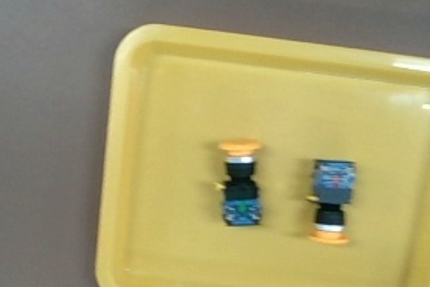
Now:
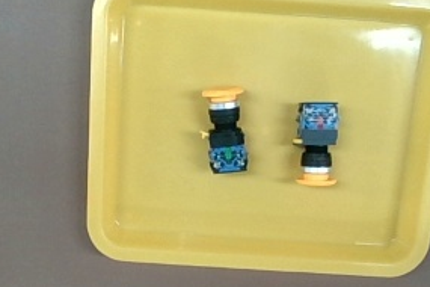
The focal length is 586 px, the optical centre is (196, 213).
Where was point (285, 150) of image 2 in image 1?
[299, 205]
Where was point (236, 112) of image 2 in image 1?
[251, 166]
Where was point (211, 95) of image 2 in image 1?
[229, 149]
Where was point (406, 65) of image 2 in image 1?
[423, 128]
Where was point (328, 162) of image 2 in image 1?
[341, 220]
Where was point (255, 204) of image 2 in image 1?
[266, 257]
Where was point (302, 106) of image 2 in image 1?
[318, 163]
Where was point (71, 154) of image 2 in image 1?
[84, 198]
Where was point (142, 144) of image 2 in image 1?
[156, 192]
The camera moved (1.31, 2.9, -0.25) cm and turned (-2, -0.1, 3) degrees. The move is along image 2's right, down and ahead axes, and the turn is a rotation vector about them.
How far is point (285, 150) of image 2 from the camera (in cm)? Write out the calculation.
Same point in image 1: (299, 205)
Lens distortion: small
With the camera's turn undone = (299, 205) rotated by (2, 0.1, -3) degrees = (299, 179)
Shift in y = 179 - 150 = 29 px
Pixels from centre = 179 - 213 = -34 px
Depth = (focal length · move down - pixels from centre · move ahead) / shift = (586 · 2.9 - (-34) · (-0.25)) / 29 = (1699.4 - 8.5) / 29 = 1690.9 / 29 = 58.3 cm
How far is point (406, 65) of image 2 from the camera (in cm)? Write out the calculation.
Same point in image 1: (423, 128)
Lens distortion: small
With the camera's turn undone = (423, 128) rotated by (2, 0.1, -3) degrees = (420, 95)
Shift in y = 95 - 65 = 30 px
Pixels from centre = 95 - 213 = -118 px
Depth = (focal length · move down - pixels from centre · move ahead) / shift = (586 · 2.9 - (-118) · (-0.25)) / 30 = (1699.4 - 29.5) / 30 = 1669.9 / 30 = 55.7 cm
